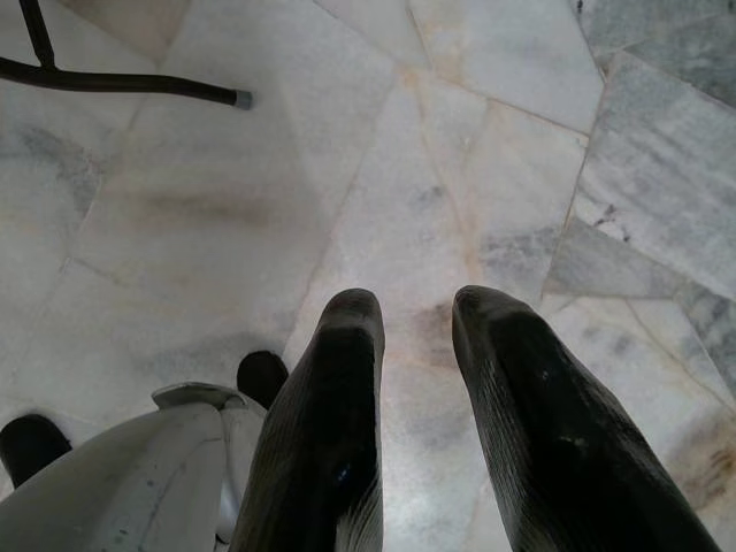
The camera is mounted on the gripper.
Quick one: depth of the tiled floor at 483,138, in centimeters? 71.7 centimeters
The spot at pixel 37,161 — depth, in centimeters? 65.3 centimeters
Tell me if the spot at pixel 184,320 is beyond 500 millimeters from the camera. Yes
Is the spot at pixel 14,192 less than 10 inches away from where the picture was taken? No
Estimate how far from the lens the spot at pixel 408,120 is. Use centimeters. 70.9 centimeters
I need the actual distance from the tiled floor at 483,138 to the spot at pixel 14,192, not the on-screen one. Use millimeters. 684 millimeters
